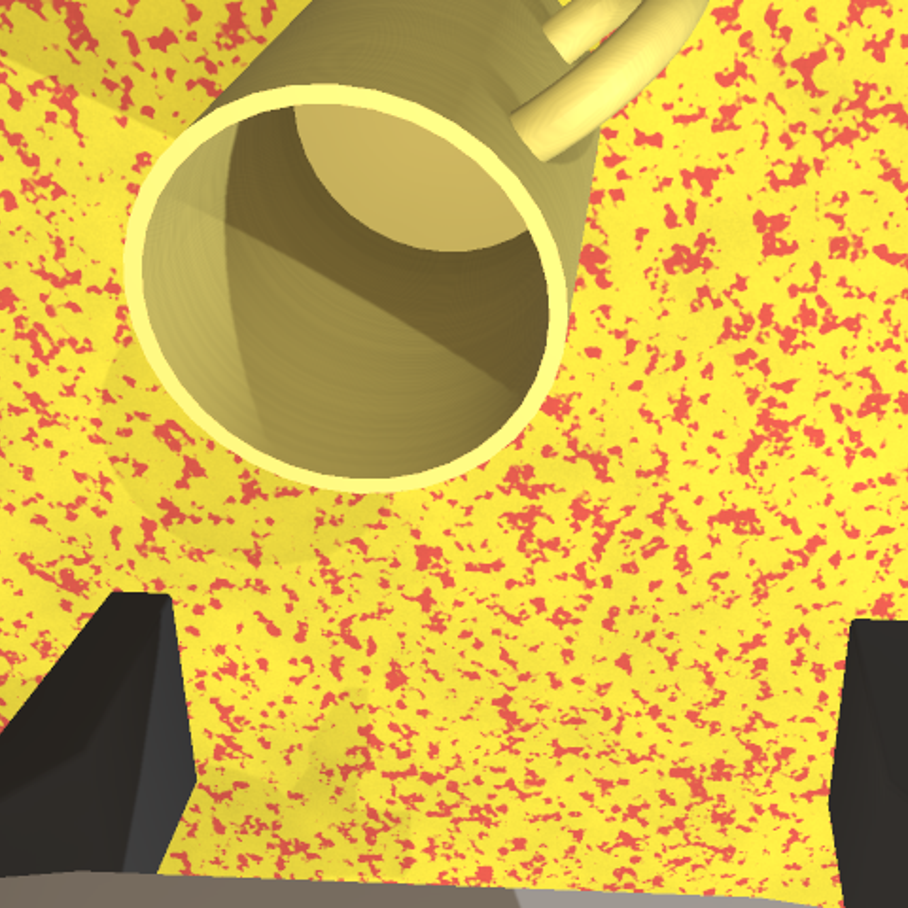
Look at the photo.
What is the remaining forward travel for the fingers to reach point column 314, row 152?

214 mm

How far off is the mug near column 383, row 235 from whoever took this picture?

338 mm

Guess how far point column 114, row 148 is from the lens.

335 mm

How far is the mug near column 383, row 235 laterally from where the fingertips are?

Left: 51 mm

In the photo, does point column 314, row 152 appear to the left of the hand? (Y/N)

Y

How far do the fingertips need to slide left or right to match up with point column 114, row 148?

Left: 113 mm

